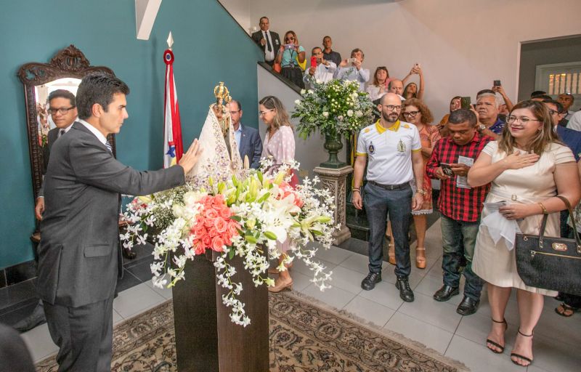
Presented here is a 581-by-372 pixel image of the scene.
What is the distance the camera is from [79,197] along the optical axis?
1505 millimetres

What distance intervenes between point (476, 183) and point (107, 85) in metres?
2.18

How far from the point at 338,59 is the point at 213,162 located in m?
5.52

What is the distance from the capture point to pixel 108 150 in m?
1.55

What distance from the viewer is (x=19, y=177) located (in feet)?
10.9

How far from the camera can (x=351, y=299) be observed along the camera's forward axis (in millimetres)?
2971

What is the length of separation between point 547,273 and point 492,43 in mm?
5284

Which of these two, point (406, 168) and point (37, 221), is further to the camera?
point (37, 221)

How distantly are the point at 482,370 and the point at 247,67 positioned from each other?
496 centimetres

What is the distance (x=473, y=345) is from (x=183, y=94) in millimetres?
4226

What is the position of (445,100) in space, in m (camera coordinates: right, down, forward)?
(2.84, -1.56, 6.35)

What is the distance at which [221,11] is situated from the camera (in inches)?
198

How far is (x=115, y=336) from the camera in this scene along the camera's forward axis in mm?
2500

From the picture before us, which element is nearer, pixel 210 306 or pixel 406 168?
pixel 210 306

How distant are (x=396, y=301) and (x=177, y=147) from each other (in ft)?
9.64

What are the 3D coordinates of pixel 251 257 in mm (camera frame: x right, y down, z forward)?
(-149, 275, 1331)

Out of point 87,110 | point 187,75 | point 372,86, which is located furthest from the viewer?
point 372,86

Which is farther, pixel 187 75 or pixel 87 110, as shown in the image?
pixel 187 75

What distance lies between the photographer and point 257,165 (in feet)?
11.8

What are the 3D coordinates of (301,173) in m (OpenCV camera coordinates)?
(0.09, -0.10, 2.76)

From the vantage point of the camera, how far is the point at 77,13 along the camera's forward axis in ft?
11.6

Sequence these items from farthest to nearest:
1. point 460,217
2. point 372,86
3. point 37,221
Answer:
point 372,86
point 37,221
point 460,217

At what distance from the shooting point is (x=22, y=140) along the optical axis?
129 inches
